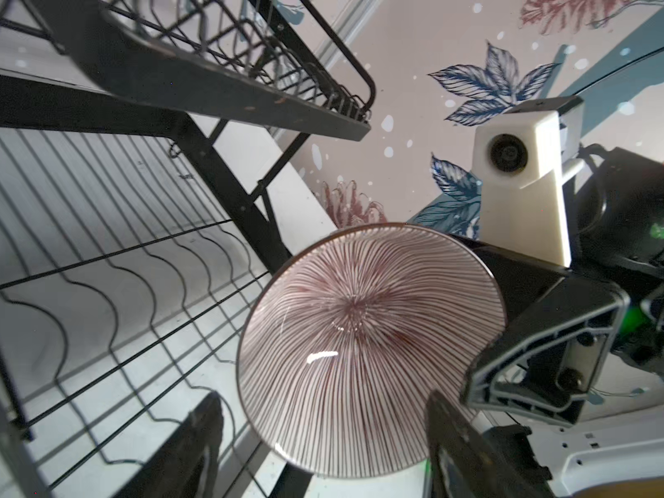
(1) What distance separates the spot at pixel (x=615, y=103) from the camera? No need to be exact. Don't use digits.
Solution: Five hundred millimetres
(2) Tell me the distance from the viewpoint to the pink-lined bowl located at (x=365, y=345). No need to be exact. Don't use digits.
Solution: One hundred fifty-four millimetres
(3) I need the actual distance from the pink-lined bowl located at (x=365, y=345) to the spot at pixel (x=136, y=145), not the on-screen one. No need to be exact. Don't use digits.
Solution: Three hundred eighty-four millimetres
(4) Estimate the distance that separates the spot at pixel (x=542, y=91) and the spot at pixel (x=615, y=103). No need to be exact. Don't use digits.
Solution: One hundred eleven millimetres
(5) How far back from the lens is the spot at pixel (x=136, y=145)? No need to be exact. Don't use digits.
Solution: Three hundred fifty-six millimetres
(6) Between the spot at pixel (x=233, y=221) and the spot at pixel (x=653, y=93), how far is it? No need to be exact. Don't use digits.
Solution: Seven hundred eleven millimetres
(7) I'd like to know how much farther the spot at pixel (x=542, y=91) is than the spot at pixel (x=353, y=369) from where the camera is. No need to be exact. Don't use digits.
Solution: Three hundred eighty-four millimetres
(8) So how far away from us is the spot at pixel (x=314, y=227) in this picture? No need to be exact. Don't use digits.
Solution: Six hundred twenty-two millimetres
